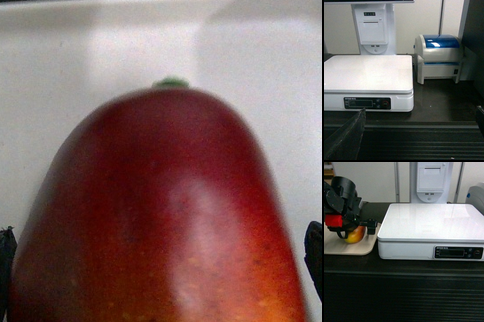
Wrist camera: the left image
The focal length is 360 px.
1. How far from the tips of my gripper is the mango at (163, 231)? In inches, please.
1.3 inches
